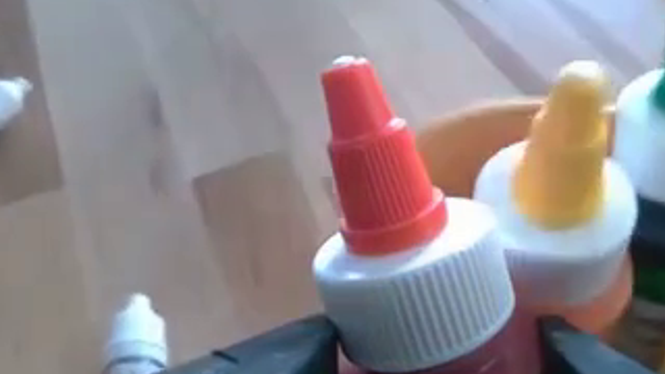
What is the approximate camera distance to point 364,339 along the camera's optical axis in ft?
0.298

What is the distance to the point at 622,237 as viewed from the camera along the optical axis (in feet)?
0.335

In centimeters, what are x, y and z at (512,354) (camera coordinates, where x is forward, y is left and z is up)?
(9.1, -2.5, -2.3)

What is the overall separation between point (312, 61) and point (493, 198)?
197mm

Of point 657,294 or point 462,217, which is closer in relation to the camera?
point 462,217

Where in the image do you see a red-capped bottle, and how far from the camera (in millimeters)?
(408, 341), 88 millimeters

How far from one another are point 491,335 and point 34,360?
171 mm

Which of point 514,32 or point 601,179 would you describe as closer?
point 601,179

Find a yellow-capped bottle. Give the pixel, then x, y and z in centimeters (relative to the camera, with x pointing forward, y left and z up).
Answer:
[570,183], at (10.1, -3.6, 0.0)

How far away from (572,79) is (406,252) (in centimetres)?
3.7

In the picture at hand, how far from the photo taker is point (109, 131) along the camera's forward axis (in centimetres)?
27.9

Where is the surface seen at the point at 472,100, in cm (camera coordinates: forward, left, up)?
(27.2, -5.7, 3.4)

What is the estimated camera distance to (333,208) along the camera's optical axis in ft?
0.792

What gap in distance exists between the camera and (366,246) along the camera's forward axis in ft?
0.295

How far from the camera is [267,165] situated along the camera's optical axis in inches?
10.19

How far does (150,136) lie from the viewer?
0.276 metres

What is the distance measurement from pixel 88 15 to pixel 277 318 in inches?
7.83

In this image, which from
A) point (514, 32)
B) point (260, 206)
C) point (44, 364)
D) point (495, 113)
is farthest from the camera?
point (514, 32)

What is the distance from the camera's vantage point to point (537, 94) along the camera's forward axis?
0.271 meters
